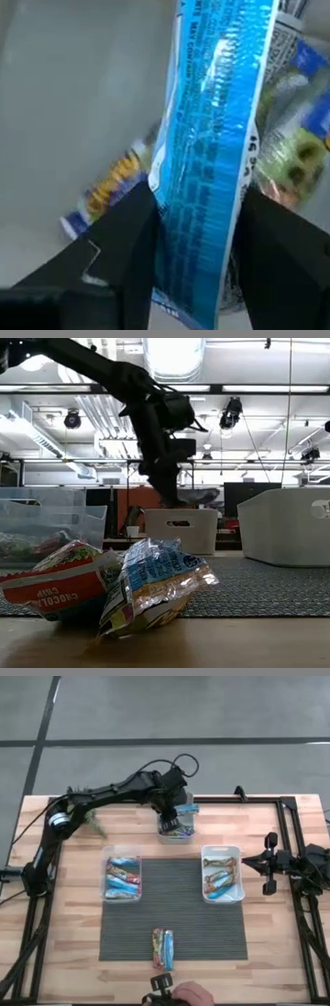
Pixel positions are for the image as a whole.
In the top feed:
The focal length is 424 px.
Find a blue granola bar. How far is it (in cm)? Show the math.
Pixel: (219, 84)
Endpoints: (167, 103), (253, 119)
Apparent size = √((253 - 167)² + (119 - 103)²) = 87 px
Real size ≈ 1.7 cm
Distance = focal length × real size / apparent size = 424 × 1.7 / 87 = 8.3 cm
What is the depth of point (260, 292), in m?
0.083
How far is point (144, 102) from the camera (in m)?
0.202
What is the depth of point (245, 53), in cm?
7.3
